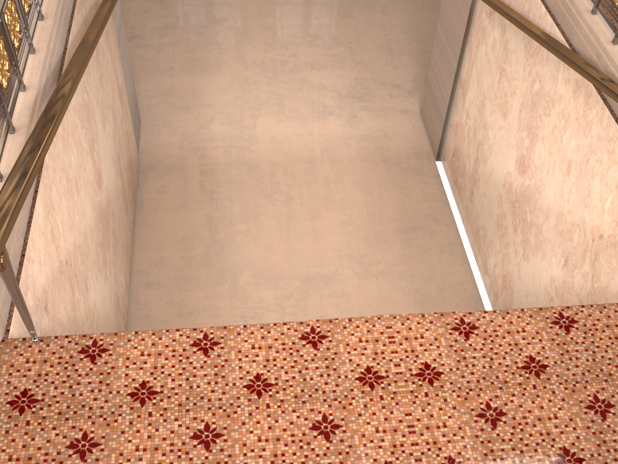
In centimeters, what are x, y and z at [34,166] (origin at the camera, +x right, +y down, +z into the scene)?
(-140, -33, 367)

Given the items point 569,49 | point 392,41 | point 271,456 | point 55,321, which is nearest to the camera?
point 271,456

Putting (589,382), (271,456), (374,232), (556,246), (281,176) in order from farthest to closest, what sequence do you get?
(281,176) → (374,232) → (556,246) → (589,382) → (271,456)

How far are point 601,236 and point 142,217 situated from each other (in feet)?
17.4

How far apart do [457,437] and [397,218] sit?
18.2ft

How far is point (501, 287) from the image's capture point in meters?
7.47

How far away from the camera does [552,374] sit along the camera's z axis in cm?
359

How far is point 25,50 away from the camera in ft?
16.0

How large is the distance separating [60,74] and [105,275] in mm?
1895

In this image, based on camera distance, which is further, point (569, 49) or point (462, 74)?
point (462, 74)

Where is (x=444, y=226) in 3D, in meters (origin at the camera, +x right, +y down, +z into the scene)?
(1.66, -0.06, 8.66)

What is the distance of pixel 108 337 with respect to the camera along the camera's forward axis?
3.64 m

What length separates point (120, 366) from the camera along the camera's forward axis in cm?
352

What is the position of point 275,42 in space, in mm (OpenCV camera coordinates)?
(-531, -2957, 11457)

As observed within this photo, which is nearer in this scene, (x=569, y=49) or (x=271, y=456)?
(x=271, y=456)

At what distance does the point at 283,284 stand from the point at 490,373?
448 cm

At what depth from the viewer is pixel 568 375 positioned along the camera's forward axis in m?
3.58

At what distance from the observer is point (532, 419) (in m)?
3.39

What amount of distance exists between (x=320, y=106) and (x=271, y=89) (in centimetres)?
81

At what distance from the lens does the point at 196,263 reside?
8055 millimetres

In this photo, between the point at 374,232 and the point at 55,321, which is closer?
the point at 55,321

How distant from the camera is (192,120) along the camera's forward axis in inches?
392

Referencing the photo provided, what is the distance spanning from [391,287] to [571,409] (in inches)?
177
